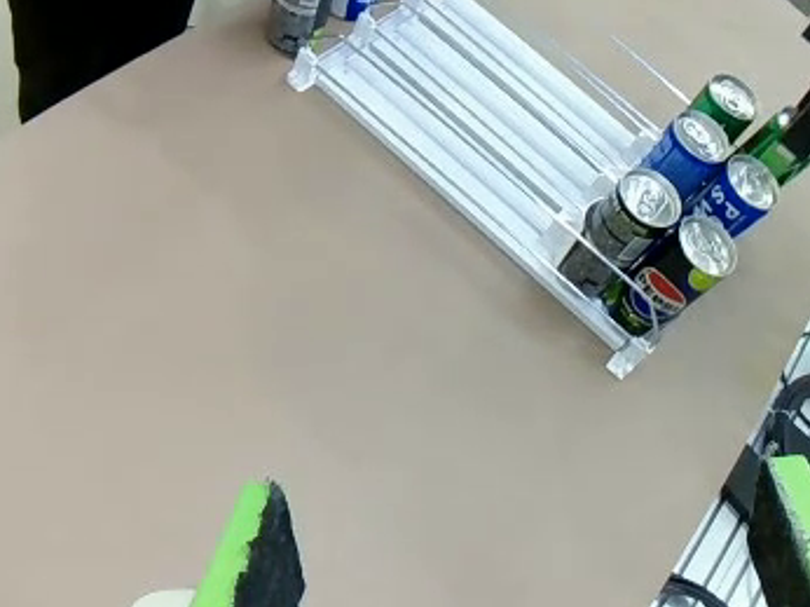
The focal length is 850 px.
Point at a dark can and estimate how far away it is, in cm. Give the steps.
Location: (637, 212)
Edges: (593, 204), (639, 254)
Span in the image = sqrt((639 - 593)^2 + (254 - 204)^2) = 68 px
Actual span: about 5.1 cm
Distance from the camera = focal length * actual span / span in the image = 850 * 5.1 / 68 = 63.8 cm
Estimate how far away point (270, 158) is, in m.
0.665
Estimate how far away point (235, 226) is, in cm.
62.2
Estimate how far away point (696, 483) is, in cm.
64.9
